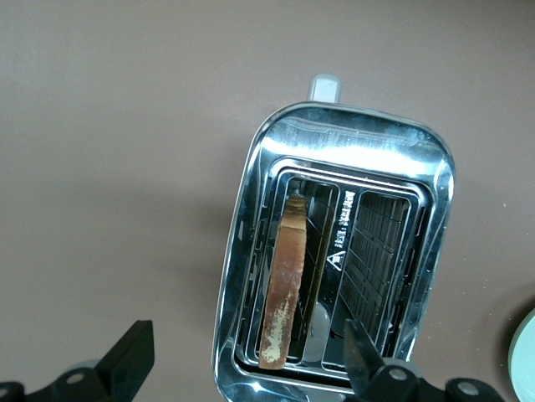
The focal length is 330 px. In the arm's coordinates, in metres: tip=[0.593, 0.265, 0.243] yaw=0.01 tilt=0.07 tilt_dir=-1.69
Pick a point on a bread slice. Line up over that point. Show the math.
Bread slice: pixel (284, 276)
Spot straight below the gripper: (256, 275)
Error right in the picture ≈ 0.018 m
Error up in the picture ≈ 0.015 m
Picture right, in the arm's axes = (cos(yaw), sin(yaw)) = (cos(0.01), sin(0.01)) = (1.000, 0.010)
Picture up, in the arm's axes = (-sin(yaw), cos(yaw)) = (-0.010, 1.000)
Move = error right × picture right + error up × picture up = 0.018 × (1.000, 0.010) + 0.015 × (-0.010, 1.000) = (0.018, 0.015) m
Target = tip + move = (0.593, 0.265) + (0.018, 0.015) = (0.611, 0.280) m
Distance to move = √(0.018² + 0.015²) = 0.023 m
Lined up before the move (within 0.02 m)? 0.023 ≥ 0.02, so no
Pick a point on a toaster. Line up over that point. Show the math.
Toaster: pixel (435, 167)
Spot straight below the gripper: (256, 275)
Error right in the picture ≈ 0.127 m
Error up in the picture ≈ 0.075 m
Picture right, in the arm's axes = (cos(yaw), sin(yaw)) = (cos(0.01), sin(0.01)) = (1.000, 0.010)
Picture up, in the arm's axes = (-sin(yaw), cos(yaw)) = (-0.010, 1.000)
Move = error right × picture right + error up × picture up = 0.127 × (1.000, 0.010) + 0.075 × (-0.010, 1.000) = (0.126, 0.076) m
Target = tip + move = (0.593, 0.265) + (0.126, 0.076) = (0.719, 0.341) m
Distance to move = √(0.126² + 0.076²) = 0.147 m
Lined up before the move (within 0.02 m)? 0.147 ≥ 0.02, so no
